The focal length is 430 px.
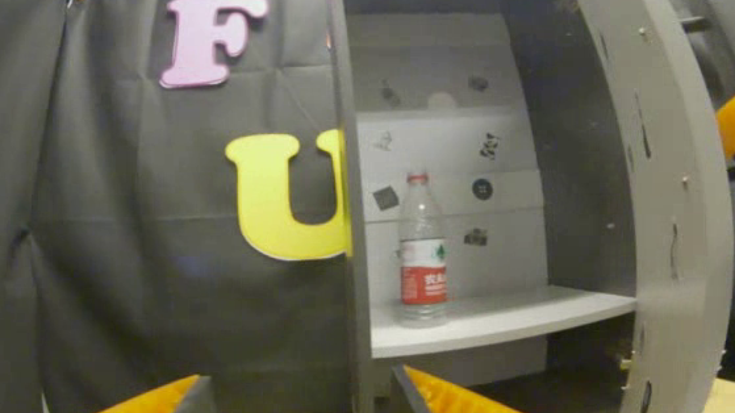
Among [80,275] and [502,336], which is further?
[80,275]

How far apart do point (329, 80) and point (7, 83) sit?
0.848 m

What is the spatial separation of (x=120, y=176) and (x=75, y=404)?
0.694m

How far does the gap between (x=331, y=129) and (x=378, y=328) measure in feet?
1.896

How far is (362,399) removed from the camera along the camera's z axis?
1.475 feet

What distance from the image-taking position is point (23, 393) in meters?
0.644

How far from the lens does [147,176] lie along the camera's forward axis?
0.886m

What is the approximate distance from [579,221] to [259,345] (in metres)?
0.700

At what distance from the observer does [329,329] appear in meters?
0.879

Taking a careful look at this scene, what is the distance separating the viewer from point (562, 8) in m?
0.574

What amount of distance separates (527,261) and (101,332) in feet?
3.157

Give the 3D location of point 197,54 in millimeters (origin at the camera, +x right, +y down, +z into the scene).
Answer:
(-441, -454, 977)

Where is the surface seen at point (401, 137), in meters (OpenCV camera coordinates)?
(0.068, -0.149, 0.797)

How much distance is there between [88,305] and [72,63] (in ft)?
2.441

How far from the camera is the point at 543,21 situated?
0.655 m

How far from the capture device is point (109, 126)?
0.891 metres

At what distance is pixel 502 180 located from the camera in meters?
0.800

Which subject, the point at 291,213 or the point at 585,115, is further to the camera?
the point at 291,213

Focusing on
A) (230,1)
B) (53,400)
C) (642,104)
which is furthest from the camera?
(230,1)

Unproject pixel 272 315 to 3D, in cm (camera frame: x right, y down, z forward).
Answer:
(-19.8, 27.3, 87.6)

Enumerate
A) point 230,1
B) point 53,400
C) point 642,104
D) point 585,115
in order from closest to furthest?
point 642,104, point 585,115, point 53,400, point 230,1

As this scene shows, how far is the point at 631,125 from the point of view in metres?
0.466

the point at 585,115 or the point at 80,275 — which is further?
the point at 80,275
